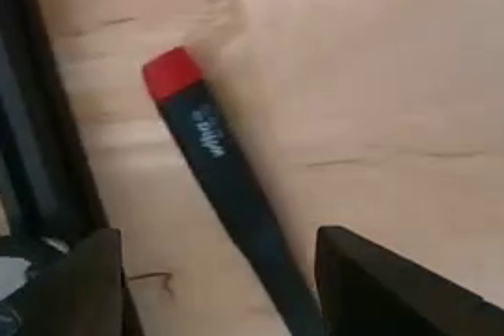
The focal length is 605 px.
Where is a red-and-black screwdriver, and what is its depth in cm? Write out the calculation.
Position in the image: (237, 221)
Endpoints: (239, 247), (282, 225)
Apparent span = sqrt((282 - 239)^2 + (247 - 225)^2) = 48 px
Real span ≈ 1.2 cm
Depth = focal length * real span / apparent span = 605 * 1.2 / 48 = 15.1 cm
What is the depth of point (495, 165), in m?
0.133
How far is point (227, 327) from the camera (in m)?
0.173
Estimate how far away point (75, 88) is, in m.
0.170
